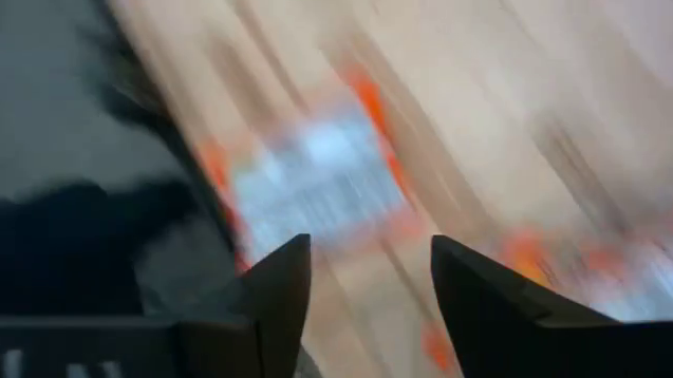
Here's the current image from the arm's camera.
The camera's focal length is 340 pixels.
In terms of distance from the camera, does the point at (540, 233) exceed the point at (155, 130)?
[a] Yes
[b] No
[b]
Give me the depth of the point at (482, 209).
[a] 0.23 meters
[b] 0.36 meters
[a]
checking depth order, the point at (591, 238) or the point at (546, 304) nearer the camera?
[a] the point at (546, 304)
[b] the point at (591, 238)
[a]
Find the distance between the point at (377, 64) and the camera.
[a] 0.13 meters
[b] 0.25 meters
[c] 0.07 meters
[b]
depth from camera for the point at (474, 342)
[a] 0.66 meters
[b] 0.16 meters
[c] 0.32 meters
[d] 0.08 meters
[d]
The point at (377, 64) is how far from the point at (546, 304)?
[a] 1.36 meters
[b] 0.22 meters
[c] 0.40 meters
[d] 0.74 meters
[b]
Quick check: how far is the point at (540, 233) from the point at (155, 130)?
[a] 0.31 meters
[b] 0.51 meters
[a]
